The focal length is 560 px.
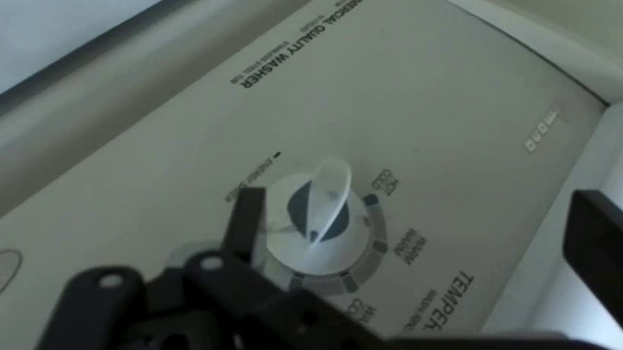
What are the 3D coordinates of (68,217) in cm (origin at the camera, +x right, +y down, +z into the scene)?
(-8.1, 1.4, 18.8)

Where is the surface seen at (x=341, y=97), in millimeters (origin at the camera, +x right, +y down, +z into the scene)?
(13, -33, 234)

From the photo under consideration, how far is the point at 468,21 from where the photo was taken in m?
0.274

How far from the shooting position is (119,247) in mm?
183

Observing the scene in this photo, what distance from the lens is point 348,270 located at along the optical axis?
0.190 metres

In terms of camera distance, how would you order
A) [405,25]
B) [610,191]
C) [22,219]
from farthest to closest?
1. [405,25]
2. [610,191]
3. [22,219]

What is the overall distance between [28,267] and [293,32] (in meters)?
0.147

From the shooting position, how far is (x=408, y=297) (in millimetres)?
190

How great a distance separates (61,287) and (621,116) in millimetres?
235

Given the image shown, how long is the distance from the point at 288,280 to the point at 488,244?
0.254 ft

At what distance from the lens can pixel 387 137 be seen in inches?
8.86

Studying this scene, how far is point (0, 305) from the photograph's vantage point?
167mm

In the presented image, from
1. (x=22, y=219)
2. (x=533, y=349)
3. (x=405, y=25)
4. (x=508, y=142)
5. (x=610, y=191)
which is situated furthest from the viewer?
(x=405, y=25)

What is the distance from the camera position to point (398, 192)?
0.211 metres

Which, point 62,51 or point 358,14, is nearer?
point 62,51

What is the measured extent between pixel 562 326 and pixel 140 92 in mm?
187

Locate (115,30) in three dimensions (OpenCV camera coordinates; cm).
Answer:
(-8.3, -6.1, 23.3)

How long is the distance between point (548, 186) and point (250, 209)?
0.143 meters

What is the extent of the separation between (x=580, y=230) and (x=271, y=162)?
0.106m

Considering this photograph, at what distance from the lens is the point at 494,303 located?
197 millimetres

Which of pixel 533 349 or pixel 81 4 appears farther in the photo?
pixel 81 4

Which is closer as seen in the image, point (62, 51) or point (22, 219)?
point (22, 219)

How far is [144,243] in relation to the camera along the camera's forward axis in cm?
18.5
